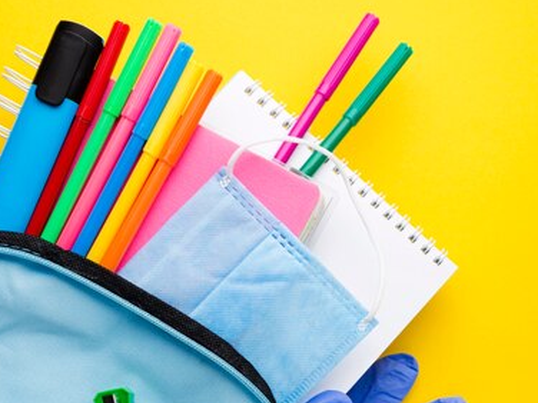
camera range to the spiral notebook at pixel [345, 229]: 65.8 centimeters
Euclidean distance the blue surgical face mask at pixel [253, 286] to the spiral notebook at pixel [345, 229]: 6.6 centimeters
